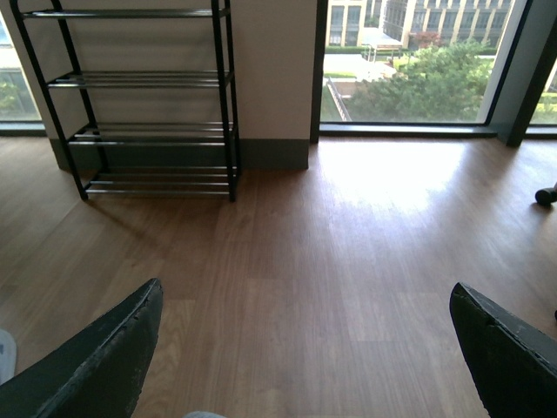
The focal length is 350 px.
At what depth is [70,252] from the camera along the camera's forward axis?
2.851ft

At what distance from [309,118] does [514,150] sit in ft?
3.090

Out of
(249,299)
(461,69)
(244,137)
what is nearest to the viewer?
(249,299)

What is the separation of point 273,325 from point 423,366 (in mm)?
283

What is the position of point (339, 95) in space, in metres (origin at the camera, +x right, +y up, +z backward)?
(0.269, 0.519, -1.523)

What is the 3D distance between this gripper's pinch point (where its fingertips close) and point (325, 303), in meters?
0.664

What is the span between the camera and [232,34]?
1.029 meters

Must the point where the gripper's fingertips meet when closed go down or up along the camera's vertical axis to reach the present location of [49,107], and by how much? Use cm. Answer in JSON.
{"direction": "up", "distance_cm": 32.0}

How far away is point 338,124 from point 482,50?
65.3cm

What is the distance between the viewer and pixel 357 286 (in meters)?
0.775

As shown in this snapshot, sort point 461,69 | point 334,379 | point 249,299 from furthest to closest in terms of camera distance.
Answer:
point 461,69 → point 249,299 → point 334,379

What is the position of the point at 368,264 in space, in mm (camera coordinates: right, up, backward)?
(218, -124, -840)

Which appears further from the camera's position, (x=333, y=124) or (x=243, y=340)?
(x=333, y=124)

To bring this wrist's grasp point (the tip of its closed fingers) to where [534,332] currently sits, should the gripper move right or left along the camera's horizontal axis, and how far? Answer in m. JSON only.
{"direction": "right", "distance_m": 0.050}

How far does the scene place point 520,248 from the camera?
0.898 metres

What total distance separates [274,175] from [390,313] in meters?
0.671

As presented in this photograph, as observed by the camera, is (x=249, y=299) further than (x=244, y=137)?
No

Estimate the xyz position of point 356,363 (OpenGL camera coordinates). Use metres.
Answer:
(0.139, -0.270, -0.619)

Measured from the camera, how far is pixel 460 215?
1.026 meters

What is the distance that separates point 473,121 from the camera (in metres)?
1.591

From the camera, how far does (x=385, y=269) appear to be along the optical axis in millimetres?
823

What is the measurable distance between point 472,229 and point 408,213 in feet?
0.572

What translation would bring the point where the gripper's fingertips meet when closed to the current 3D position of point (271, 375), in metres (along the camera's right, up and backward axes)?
(-0.021, -0.260, -0.499)

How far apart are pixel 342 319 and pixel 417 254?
0.299 metres

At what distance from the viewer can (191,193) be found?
1.087 m

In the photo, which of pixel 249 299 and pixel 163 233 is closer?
pixel 249 299

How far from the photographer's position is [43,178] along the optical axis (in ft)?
3.961
